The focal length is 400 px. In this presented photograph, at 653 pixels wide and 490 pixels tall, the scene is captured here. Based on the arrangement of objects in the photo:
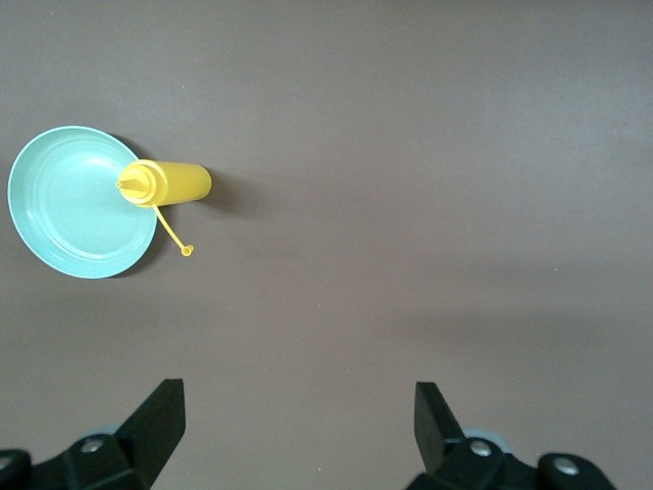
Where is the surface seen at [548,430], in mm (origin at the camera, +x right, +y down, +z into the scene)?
(319, 267, 568)

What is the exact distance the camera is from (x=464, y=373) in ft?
1.83

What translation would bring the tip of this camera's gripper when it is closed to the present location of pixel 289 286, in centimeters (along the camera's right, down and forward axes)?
(-4.4, -0.6, 37.9)

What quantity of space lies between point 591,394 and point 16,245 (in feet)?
2.76

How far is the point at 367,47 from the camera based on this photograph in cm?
48.4

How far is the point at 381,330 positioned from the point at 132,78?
46.8cm

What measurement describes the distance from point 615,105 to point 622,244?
17.7cm

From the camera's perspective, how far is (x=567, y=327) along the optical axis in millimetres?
538

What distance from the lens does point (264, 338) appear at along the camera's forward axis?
56.0 cm

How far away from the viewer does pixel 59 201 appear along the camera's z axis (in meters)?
0.53

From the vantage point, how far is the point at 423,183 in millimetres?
511

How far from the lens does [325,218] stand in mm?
524

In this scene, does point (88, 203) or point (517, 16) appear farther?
point (88, 203)

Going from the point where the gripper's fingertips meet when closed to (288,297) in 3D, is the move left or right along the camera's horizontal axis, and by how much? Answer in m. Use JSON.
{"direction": "left", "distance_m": 0.046}

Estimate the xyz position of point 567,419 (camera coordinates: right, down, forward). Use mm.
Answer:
(344, 248, 563)

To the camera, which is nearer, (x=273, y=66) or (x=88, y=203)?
(x=273, y=66)

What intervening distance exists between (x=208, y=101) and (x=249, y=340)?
327mm

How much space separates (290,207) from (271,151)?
76 mm

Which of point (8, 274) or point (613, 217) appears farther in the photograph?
point (8, 274)

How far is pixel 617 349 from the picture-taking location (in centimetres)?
54.1

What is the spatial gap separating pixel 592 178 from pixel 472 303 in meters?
0.22

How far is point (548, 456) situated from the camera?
0.322 ft

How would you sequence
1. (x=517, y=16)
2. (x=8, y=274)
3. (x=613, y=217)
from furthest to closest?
(x=8, y=274) > (x=613, y=217) > (x=517, y=16)

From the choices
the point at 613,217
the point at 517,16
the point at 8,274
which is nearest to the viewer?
the point at 517,16

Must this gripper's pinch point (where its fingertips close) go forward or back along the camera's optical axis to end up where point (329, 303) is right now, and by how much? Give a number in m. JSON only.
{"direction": "forward", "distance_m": 0.381}

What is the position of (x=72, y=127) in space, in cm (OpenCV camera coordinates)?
(-32.2, -15.1, 49.2)

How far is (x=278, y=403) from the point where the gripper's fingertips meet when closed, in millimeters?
454
